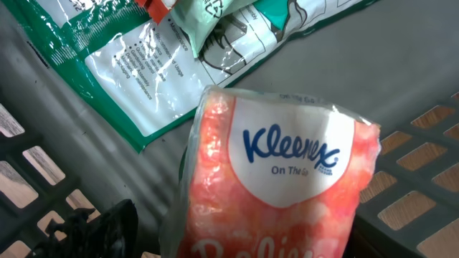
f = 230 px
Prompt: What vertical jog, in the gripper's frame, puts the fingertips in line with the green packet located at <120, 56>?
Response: 5.0 centimeters up.

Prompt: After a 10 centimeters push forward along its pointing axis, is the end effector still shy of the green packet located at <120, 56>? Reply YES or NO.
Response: NO.

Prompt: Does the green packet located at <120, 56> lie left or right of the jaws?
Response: Left.

